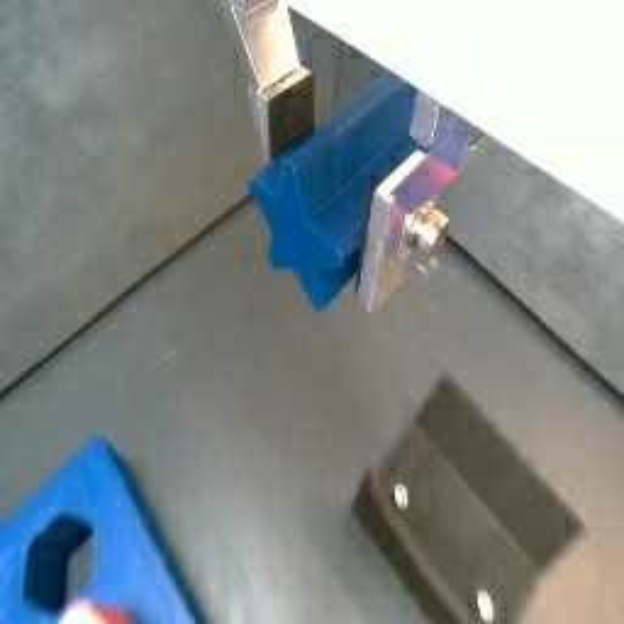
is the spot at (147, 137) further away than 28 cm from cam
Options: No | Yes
Yes
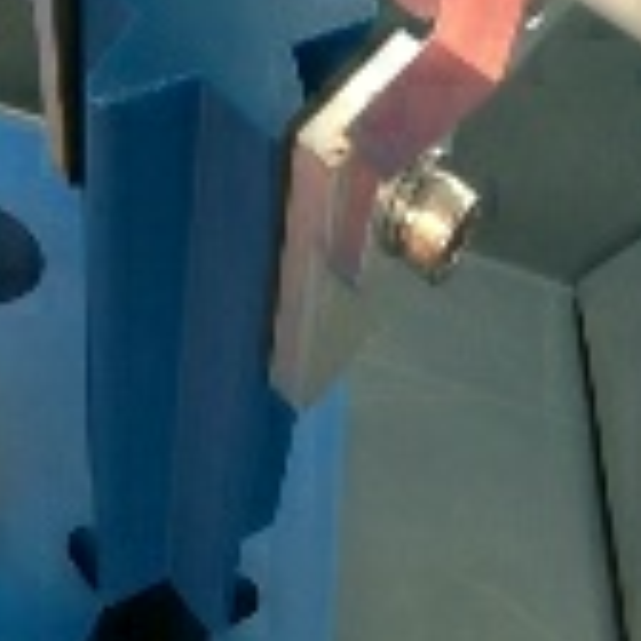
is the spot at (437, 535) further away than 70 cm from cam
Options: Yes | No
No
